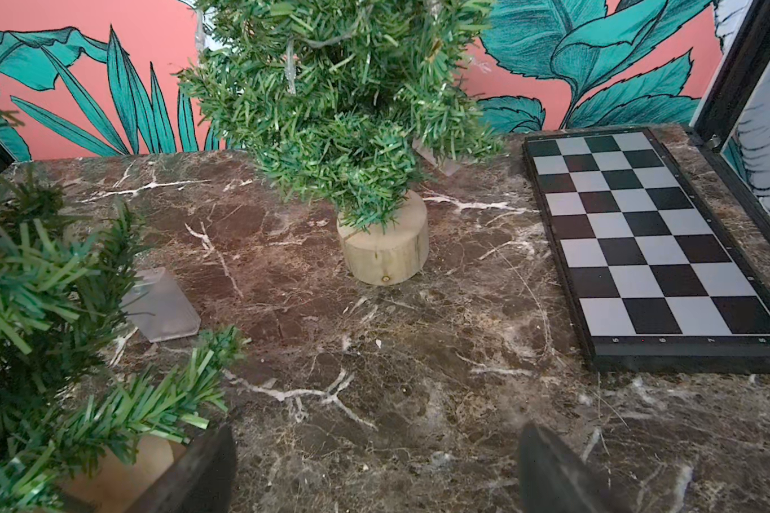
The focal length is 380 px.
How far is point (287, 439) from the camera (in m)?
0.302
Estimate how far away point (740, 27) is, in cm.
44.8
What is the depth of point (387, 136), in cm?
20.2
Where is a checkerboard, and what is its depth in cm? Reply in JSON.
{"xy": [673, 302], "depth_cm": 30.0}
